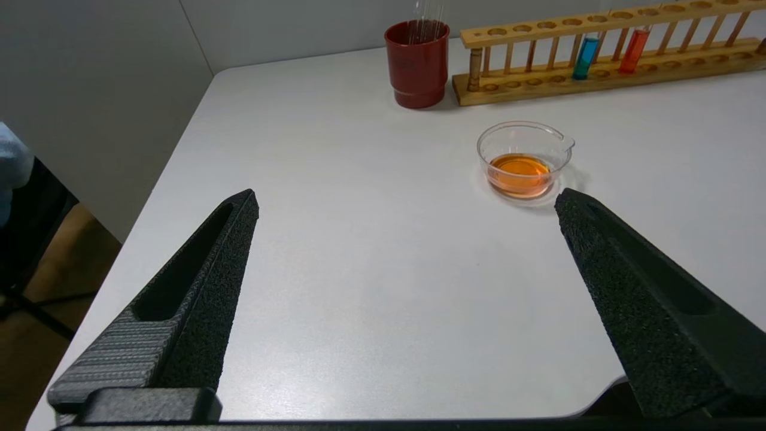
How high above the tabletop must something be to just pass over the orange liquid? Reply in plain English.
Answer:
Measured up from the tabletop, the highest point of the orange liquid is at 3.0cm.
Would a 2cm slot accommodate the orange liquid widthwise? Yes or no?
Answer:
no
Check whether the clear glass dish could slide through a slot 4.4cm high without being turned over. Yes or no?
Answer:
yes
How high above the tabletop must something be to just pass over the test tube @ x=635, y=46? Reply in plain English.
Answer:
Measured up from the tabletop, the highest point of the test tube @ x=635, y=46 is at 5.8cm.
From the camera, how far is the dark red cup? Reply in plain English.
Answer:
Measured from the camera, the dark red cup is 47.6cm away.
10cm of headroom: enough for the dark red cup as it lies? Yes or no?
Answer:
yes
